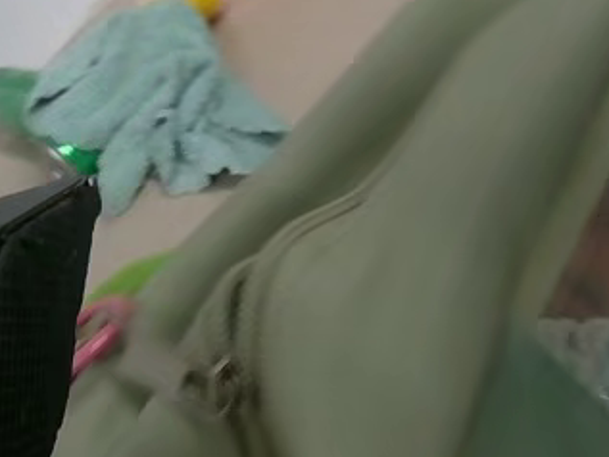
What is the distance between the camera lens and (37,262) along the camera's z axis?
0.082m

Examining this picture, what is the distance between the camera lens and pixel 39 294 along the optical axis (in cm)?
8.2

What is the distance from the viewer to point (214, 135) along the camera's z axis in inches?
19.18

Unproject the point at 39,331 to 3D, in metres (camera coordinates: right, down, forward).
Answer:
(-0.028, 0.011, 0.081)

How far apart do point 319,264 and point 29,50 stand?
2.278 ft

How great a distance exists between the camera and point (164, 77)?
1.657ft

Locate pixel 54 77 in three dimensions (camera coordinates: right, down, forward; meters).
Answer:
(-0.180, -0.109, 0.542)

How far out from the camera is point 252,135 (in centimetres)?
47.4

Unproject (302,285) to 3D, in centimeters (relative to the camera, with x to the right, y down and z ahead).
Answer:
(0.0, 0.9, 13.3)

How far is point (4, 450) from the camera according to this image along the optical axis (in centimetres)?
7.3

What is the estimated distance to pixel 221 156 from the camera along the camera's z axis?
463 mm

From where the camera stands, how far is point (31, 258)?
0.081 meters

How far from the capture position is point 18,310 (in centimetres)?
7.6
